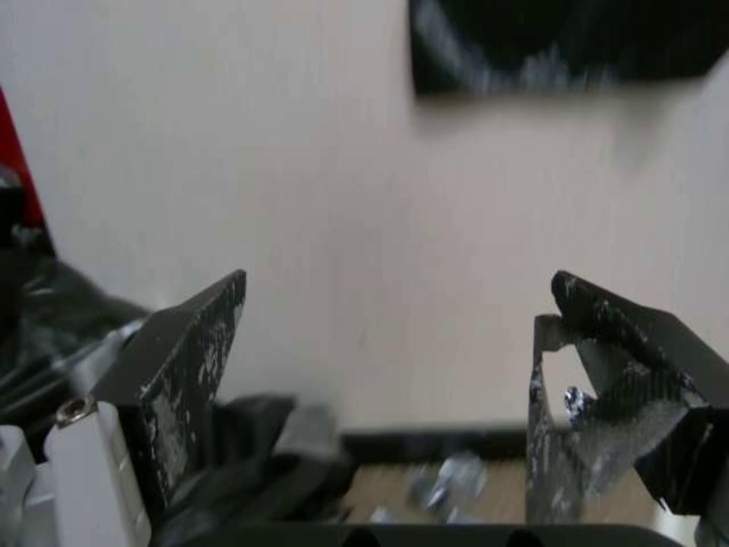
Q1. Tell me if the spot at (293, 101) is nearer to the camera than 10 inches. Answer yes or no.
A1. no

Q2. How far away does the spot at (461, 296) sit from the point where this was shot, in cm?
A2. Close to 47.4 centimeters.

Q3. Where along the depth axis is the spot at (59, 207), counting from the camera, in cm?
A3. The spot at (59, 207) sits about 43.0 centimeters away.

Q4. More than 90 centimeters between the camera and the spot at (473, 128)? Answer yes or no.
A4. no

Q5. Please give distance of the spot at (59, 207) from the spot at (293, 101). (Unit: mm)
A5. I'd say 294 millimeters.

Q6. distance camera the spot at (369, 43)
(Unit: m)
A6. 0.374 meters.

